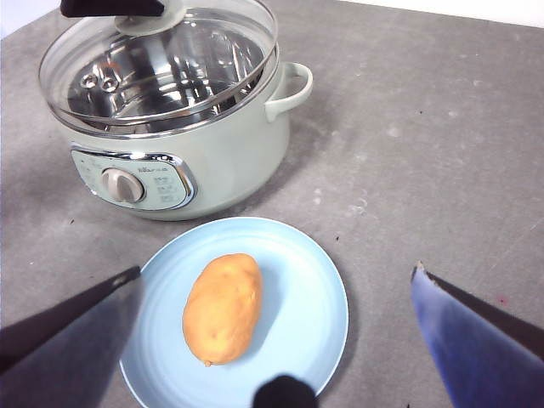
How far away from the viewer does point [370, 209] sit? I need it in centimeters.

42.6 cm

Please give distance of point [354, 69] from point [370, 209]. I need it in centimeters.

27.7 cm

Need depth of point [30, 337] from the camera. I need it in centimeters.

8.2 cm

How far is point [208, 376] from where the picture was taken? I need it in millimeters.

322 mm

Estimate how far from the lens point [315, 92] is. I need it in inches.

22.4 in

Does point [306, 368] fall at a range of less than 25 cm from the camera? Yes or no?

No

